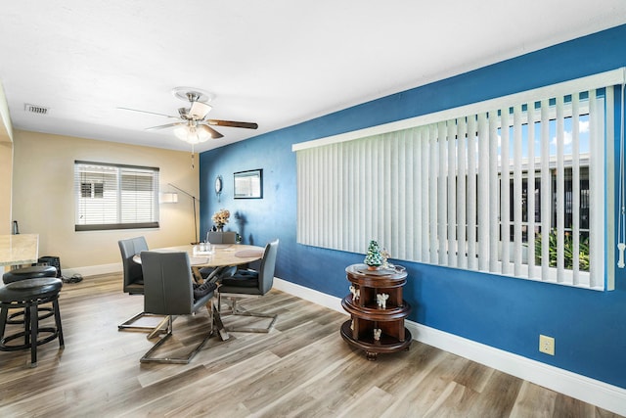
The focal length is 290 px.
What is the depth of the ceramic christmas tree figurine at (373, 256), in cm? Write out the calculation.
Opposite edges: (376, 240), (369, 269)
Actual size ≈ 26.0 cm
Size in the image = √((376 − 369)² + (269 − 240)²) = 30 px
Distance from the camera = focal length × actual size / size in the image = 290 × 26.0 / 30 = 251.3 cm
